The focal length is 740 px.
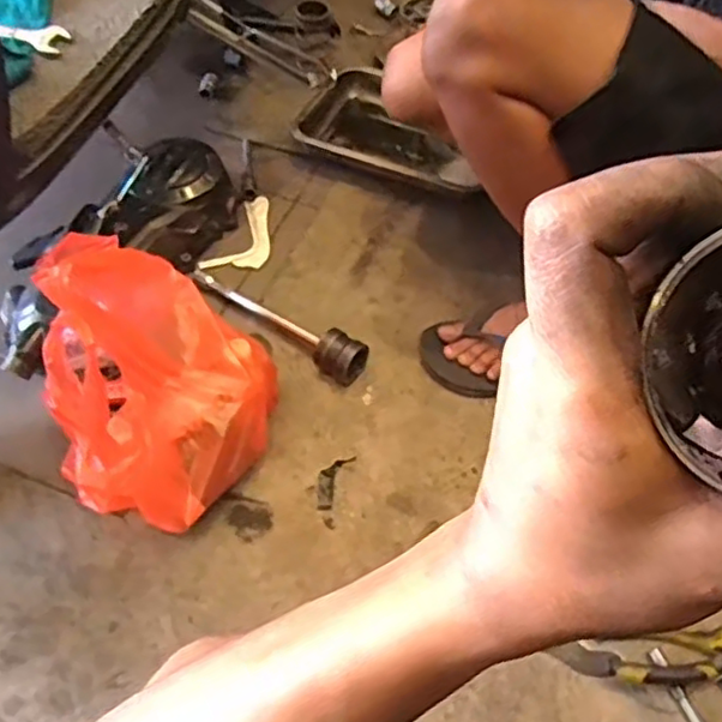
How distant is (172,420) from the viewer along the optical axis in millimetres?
772

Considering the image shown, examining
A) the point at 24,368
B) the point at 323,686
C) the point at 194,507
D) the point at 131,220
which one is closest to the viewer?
the point at 323,686

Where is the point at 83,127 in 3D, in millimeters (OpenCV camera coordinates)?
(-323, -271, 861)

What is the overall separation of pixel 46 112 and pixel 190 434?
14.73 inches

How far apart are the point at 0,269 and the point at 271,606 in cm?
56.5

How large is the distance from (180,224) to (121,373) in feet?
1.093

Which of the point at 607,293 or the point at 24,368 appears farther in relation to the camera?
the point at 24,368

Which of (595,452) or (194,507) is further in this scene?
(194,507)

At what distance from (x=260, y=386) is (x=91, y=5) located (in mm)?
478

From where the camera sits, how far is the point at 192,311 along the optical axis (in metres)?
0.832

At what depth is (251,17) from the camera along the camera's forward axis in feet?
4.217

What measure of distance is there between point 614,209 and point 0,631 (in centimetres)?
78.6

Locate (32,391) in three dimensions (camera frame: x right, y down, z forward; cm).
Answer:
(-39.1, 3.6, 88.3)

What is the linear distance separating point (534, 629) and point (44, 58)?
0.829 m

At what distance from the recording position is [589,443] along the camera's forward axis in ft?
0.514

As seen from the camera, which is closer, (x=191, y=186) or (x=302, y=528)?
(x=302, y=528)

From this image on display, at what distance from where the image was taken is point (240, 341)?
0.833 m

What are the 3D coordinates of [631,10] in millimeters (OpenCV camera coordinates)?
(232, -301, 636)

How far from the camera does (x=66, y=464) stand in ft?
2.741

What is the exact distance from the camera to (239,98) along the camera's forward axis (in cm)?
124.6

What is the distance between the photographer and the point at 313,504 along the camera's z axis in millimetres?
829

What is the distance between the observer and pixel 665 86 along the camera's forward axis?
648 millimetres

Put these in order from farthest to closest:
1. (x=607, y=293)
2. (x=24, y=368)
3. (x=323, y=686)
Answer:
(x=24, y=368) → (x=323, y=686) → (x=607, y=293)
